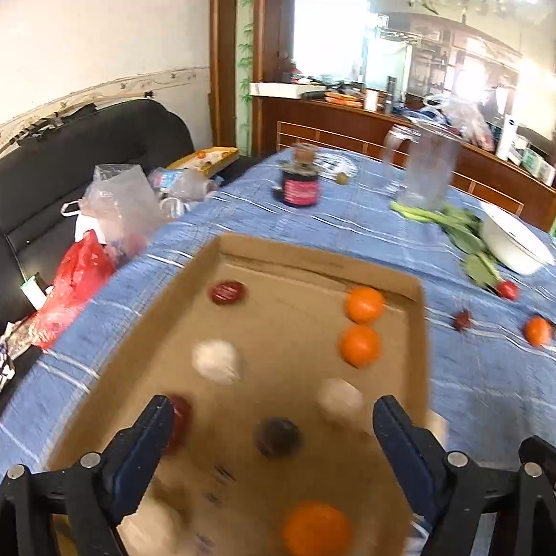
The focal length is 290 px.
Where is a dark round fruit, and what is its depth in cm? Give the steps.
Location: (279, 437)
Opposite edges: (255, 437), (301, 437)
Span in the image = 301 - 255 = 46 px
Real span ≈ 2.8 cm
Depth = focal length · real span / span in the image = 290 · 2.8 / 46 = 17.7 cm
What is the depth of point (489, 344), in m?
0.243
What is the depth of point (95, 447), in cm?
16.2
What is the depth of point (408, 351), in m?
0.228
